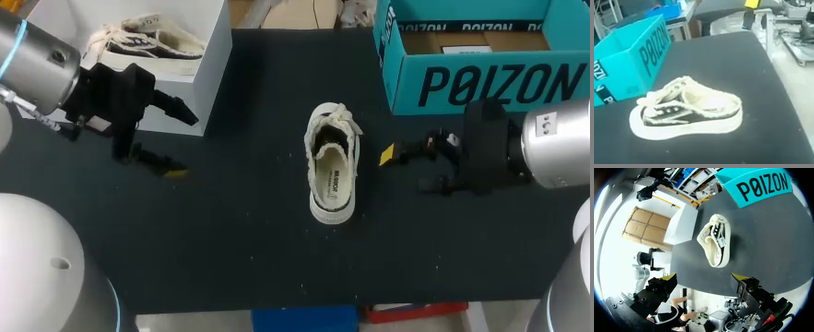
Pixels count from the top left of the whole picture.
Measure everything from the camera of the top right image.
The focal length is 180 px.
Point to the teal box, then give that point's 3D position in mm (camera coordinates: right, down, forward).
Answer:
[621,59], at (-231, -69, 457)

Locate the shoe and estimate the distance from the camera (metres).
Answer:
[689, 113], 0.323 metres

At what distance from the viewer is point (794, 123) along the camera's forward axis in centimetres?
33.3

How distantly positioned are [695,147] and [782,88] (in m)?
0.269

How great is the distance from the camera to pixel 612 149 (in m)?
0.380

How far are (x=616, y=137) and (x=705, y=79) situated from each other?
306 mm

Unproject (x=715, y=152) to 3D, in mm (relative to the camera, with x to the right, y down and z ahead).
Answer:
(20, 135, 320)

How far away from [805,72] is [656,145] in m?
1.718

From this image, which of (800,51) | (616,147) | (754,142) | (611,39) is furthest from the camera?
(800,51)

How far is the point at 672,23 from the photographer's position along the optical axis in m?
1.430

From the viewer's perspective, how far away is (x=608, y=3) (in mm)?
3306

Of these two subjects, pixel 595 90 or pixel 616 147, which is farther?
pixel 595 90

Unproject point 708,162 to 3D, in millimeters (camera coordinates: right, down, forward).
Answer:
(7, 148, 307)

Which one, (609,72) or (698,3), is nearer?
(609,72)

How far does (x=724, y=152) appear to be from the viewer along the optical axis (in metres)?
0.316

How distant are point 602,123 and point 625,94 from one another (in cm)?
11.8

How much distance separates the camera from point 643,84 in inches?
20.06

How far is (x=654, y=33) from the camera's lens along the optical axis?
2.073ft

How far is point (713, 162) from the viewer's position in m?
0.302
